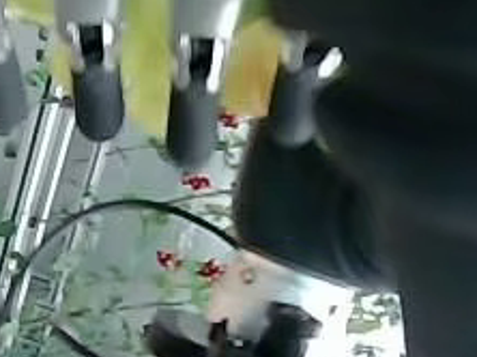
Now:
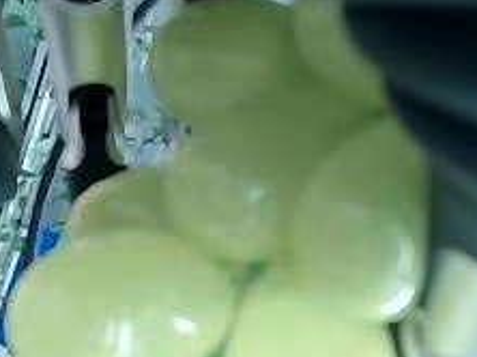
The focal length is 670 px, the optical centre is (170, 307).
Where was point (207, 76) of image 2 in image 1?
moved
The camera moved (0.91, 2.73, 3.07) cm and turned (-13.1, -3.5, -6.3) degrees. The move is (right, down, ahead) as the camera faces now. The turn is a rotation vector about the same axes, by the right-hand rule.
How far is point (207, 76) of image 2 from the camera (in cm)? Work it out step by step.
Same point in image 1: it moved, so can't triangulate
Depth ≈ 15.3 cm
